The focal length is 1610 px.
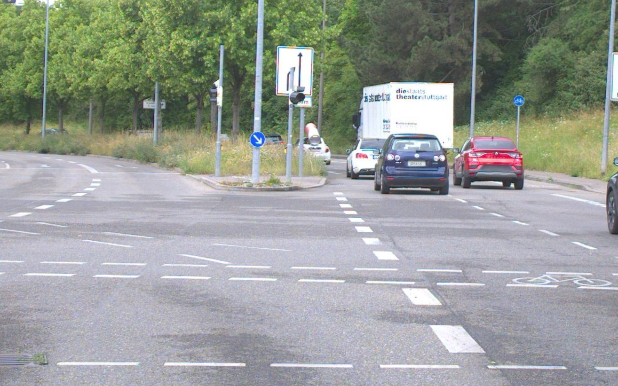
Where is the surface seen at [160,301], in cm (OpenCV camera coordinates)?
(-129, 94, 1404)

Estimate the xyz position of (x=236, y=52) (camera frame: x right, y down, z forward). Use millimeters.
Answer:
(-2350, -4528, 52106)

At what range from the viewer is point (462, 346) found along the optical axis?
1138 centimetres

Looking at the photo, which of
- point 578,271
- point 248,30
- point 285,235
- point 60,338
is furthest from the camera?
point 248,30

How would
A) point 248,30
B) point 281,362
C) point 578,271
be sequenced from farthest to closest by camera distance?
point 248,30, point 578,271, point 281,362

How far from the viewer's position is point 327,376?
9985 millimetres

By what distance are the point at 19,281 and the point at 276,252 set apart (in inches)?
211

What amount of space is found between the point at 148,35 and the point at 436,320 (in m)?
65.2

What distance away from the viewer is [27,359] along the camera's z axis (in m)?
10.7

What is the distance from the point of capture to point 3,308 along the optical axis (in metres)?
13.3

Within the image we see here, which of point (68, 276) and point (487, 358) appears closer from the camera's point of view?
point (487, 358)

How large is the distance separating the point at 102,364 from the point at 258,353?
113cm

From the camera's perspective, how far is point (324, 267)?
18199mm

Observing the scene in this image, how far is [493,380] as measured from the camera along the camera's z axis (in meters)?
9.92

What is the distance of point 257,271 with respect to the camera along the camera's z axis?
17.5 meters

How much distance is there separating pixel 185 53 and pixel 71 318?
1952 inches

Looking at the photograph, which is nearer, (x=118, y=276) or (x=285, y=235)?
(x=118, y=276)

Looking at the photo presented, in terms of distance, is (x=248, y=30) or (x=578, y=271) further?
(x=248, y=30)

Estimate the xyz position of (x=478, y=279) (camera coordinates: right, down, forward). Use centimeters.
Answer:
(176, 89, 1677)

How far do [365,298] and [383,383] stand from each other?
202 inches

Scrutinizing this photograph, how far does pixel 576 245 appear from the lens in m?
22.8

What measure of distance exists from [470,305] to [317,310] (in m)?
1.42

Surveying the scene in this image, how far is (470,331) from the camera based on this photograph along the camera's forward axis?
12.2 meters
